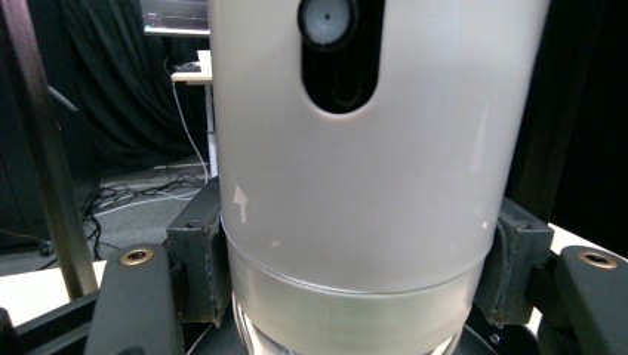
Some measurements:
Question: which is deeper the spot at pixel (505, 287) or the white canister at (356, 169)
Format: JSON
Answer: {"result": "spot at pixel (505, 287)"}

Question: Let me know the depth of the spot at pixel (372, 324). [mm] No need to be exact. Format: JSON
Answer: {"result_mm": 64}

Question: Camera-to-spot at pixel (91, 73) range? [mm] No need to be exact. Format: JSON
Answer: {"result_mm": 1720}

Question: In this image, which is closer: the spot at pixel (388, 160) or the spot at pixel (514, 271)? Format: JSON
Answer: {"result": "spot at pixel (388, 160)"}

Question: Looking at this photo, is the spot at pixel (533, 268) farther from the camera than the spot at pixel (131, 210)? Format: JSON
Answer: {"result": false}

